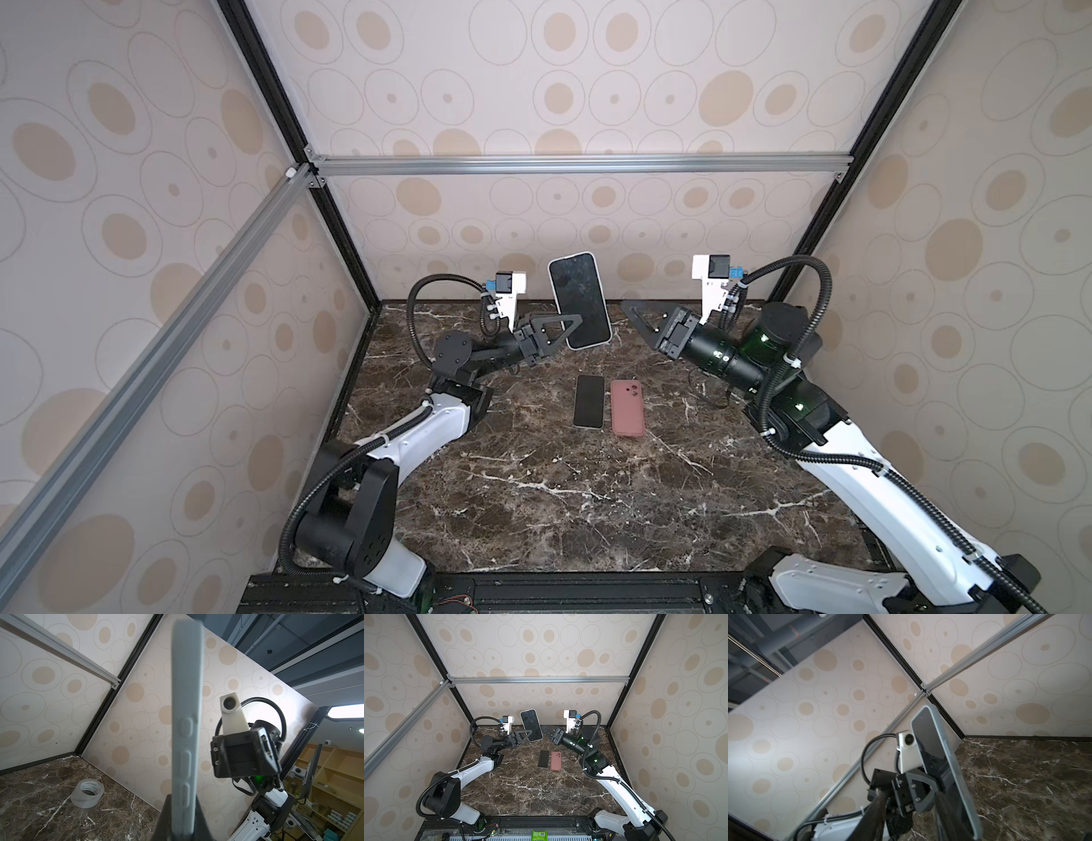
Measured sideways from the fingers, the position of the cased phone near (x=941, y=755) is 3.8 cm right.
The forward distance from the fingertips along the approach axis to the cased phone near (x=941, y=755) is 6.2 cm.
